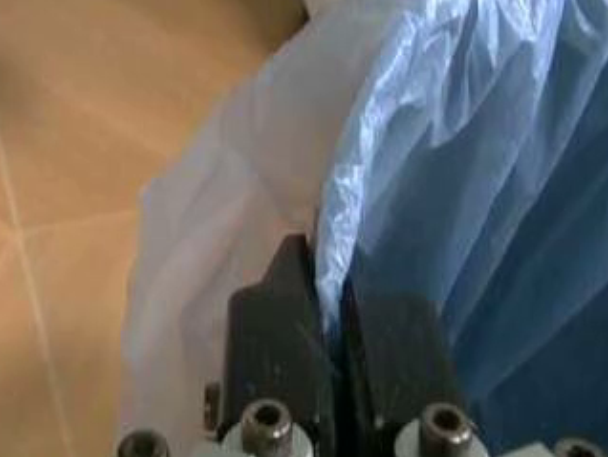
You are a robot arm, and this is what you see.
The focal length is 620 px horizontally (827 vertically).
**Question:** Taking depth into account, what's the distance between the point at (x=186, y=48) and the point at (x=484, y=37)? Tell me briefly.
**Answer:** Approximately 60.4 centimetres.

**Question:** Taking depth into account, what's the distance between the point at (x=58, y=8) and the point at (x=452, y=238)? Tell me briefly.
**Answer:** Approximately 60.6 centimetres.

**Question:** Taking depth into account, what's the distance between the point at (x=325, y=213) and the point at (x=52, y=245)? Tell me briefly.
**Answer:** Approximately 45.7 centimetres.

**Question:** Of the two, the point at (x=325, y=213) and the point at (x=524, y=316), which one is farther back? Tell me briefly.
**Answer:** The point at (x=524, y=316), by depth.

**Question:** For the point at (x=186, y=48) and the point at (x=484, y=37), whose distance to the camera is larger? Tell me briefly.
**Answer:** The point at (x=186, y=48) lies farther out.

**Question:** The point at (x=58, y=8) is further than the point at (x=52, y=245) by how much? Tell me briefly.
**Answer:** The point at (x=58, y=8) is farther by 16.3 centimetres.

**Question:** what is distance of the point at (x=452, y=238) to the camera
Tell me briefly.
**Answer:** 20.2 centimetres from the camera.

